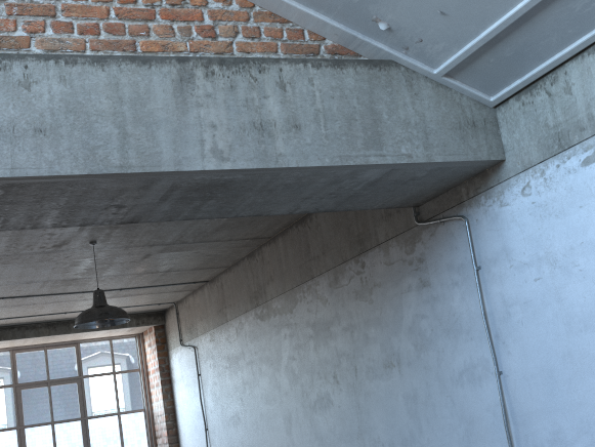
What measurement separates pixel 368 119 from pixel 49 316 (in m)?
7.79

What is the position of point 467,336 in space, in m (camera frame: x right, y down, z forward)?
(1.16, 0.78, 6.24)

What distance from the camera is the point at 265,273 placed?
9503 mm

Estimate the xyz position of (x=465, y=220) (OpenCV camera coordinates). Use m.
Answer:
(1.13, -0.02, 6.12)

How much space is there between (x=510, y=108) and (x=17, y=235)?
4.20 m

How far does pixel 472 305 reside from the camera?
20.2ft

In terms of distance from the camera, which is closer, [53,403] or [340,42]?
[340,42]

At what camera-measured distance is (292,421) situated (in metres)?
9.08

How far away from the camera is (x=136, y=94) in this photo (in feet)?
16.0

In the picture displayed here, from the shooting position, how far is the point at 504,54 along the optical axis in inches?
209

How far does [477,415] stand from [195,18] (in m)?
3.21

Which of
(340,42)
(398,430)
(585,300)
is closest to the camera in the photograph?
(585,300)

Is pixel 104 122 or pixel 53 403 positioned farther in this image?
pixel 53 403

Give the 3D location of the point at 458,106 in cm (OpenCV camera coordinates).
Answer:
(101, -73, 571)

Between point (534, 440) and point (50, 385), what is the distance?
9058 millimetres

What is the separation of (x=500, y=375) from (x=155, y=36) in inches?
120

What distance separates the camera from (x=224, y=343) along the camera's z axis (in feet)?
35.5

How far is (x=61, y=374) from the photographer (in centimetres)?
1322

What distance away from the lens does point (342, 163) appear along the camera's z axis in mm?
5271

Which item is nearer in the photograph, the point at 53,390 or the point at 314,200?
the point at 314,200

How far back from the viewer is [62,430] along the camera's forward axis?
1302 centimetres

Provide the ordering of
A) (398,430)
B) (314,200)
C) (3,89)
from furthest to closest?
(398,430), (314,200), (3,89)

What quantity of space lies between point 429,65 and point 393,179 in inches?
29.5
